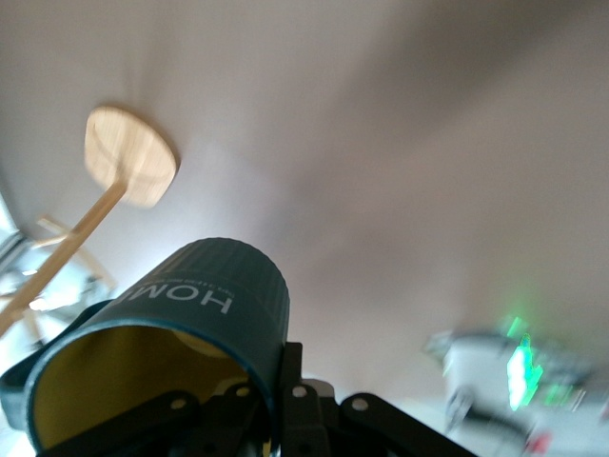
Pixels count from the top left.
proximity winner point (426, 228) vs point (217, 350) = Point (217, 350)
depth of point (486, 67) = 0.32 metres
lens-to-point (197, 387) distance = 0.19 metres
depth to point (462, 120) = 0.36 metres
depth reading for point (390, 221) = 0.49 metres
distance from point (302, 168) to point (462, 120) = 0.20 metres
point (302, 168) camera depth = 0.47 metres
